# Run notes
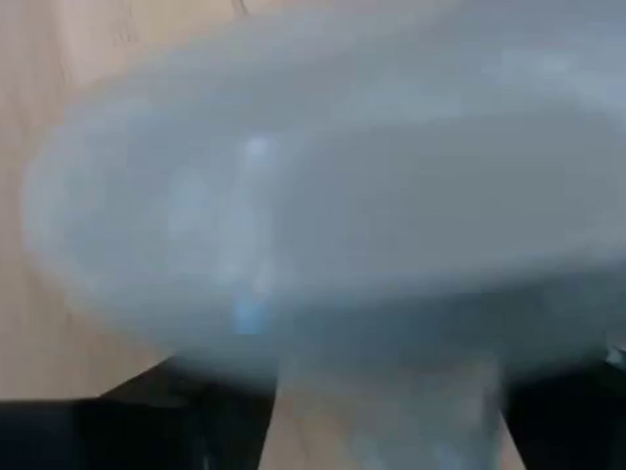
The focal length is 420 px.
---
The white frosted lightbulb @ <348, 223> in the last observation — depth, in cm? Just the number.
10.2
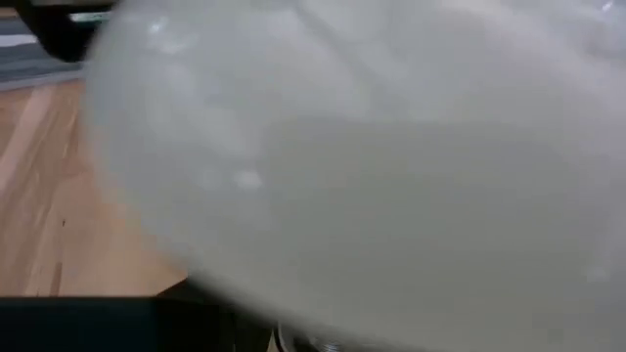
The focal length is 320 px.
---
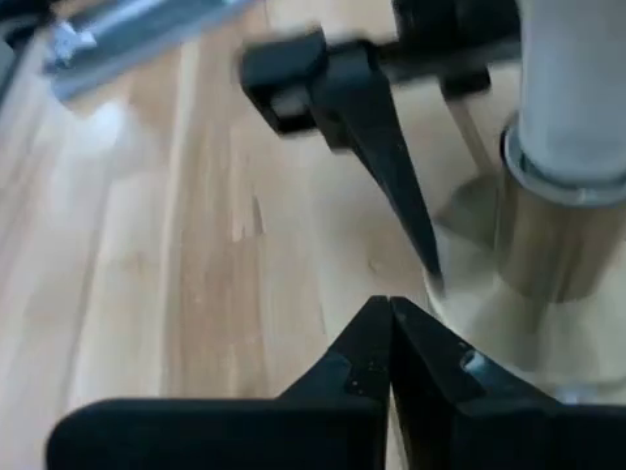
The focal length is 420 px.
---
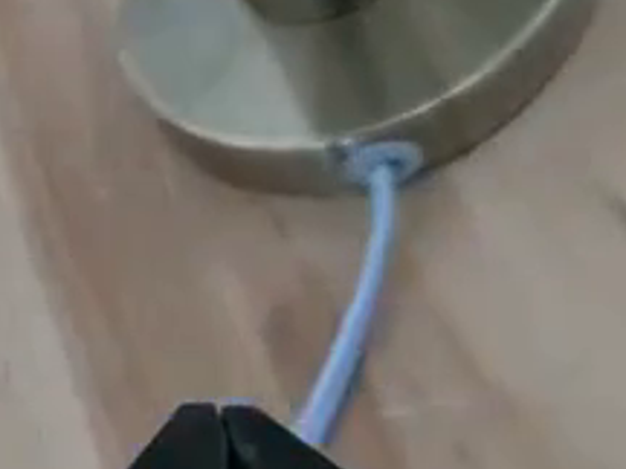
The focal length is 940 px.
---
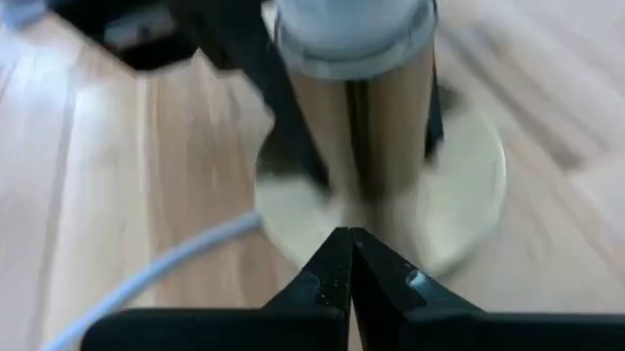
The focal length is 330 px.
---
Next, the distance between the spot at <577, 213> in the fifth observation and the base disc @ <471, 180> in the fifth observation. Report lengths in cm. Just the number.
3.5
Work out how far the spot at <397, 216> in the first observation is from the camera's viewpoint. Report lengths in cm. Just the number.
10.2
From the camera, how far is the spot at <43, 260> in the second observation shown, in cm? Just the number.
19.6
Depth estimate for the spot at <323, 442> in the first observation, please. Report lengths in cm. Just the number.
10.6
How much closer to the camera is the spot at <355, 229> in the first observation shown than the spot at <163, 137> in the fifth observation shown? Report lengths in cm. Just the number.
8.2
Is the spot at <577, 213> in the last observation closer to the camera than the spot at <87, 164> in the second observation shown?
yes
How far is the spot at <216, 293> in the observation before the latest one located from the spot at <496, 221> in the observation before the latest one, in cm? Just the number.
5.2
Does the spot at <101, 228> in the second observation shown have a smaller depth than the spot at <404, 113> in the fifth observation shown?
no
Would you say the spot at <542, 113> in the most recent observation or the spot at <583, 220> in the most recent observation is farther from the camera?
spot at <542, 113> in the most recent observation
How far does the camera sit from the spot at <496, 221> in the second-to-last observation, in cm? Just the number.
16.5
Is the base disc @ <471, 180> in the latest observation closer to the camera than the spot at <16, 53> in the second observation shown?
yes
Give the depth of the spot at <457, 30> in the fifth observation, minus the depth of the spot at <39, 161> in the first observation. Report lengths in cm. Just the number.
8.1
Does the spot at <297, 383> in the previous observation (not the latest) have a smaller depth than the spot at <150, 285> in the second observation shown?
yes
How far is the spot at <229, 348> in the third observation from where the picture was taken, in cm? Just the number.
19.5
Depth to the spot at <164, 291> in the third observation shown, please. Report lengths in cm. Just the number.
22.7
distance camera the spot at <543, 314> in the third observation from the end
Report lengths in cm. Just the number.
15.1
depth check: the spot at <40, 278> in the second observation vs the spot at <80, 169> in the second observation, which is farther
spot at <80, 169> in the second observation
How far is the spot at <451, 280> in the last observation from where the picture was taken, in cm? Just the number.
11.1
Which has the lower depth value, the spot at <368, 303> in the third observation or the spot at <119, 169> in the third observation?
spot at <368, 303> in the third observation
